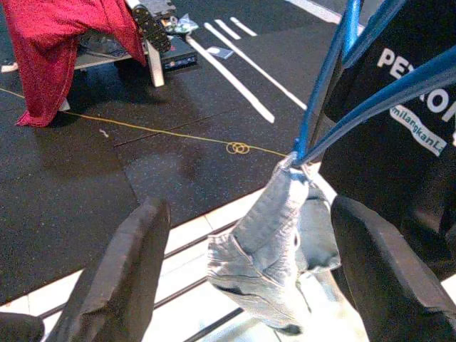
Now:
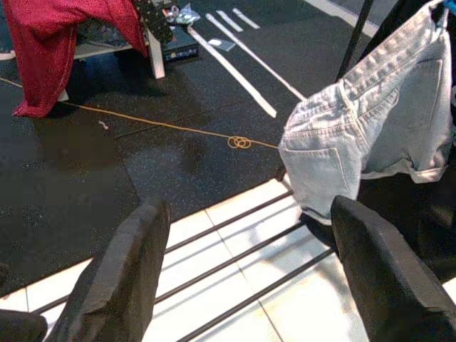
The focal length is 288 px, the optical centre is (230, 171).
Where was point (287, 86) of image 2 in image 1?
[285, 92]
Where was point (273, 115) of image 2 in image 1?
[271, 121]
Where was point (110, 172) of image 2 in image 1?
[110, 179]
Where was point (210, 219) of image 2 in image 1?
[209, 225]
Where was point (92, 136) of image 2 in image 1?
[93, 144]
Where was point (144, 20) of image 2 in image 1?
[143, 30]
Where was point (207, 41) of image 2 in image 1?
[206, 49]
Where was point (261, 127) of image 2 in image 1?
[259, 132]
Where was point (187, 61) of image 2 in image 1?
[186, 69]
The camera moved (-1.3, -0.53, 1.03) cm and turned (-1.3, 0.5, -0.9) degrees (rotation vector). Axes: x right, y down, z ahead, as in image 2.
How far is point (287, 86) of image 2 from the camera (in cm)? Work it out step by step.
Same point in image 1: (285, 92)
Lens distortion: small
With the camera's turn undone = (285, 92) rotated by (1.3, -0.5, 0.9) degrees = (284, 86)
Disparity in x = 284 - 287 = -3 px, too small to triangulate
Estimated depth ~ 139.3 cm
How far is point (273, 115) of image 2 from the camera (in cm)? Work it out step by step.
Same point in image 1: (271, 121)
Lens distortion: small
With the camera's turn undone = (271, 121) rotated by (1.3, -0.5, 0.9) degrees = (269, 115)
Disparity in x = 269 - 273 = -4 px, too small to triangulate
Estimated depth ~ 125.3 cm
